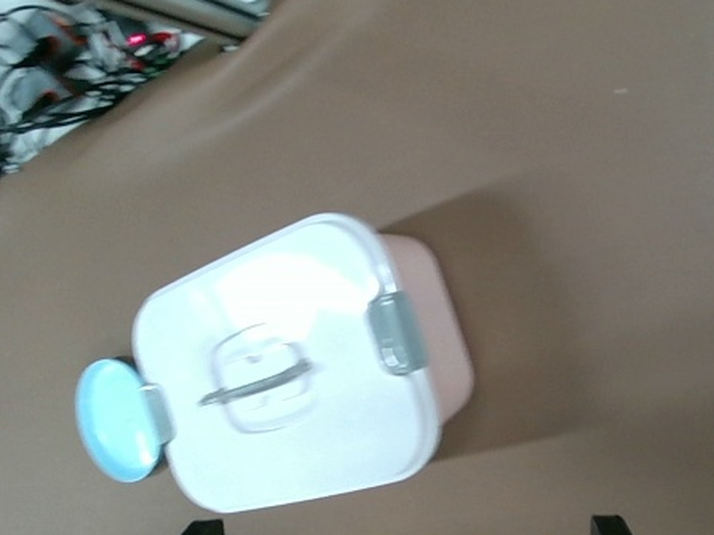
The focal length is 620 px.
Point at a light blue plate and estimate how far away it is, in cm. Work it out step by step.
Pixel: (120, 433)
Edge pixels: (95, 361), (137, 479)
Size in pixels = √((137 − 95)² + (479 − 361)²) = 125 px
True size ≈ 18.0 cm
Depth = focal length × true size ÷ size in pixels = 620 × 18.0 ÷ 125 = 89.3 cm
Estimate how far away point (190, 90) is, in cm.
76.5
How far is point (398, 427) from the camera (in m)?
0.51
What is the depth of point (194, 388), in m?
0.61
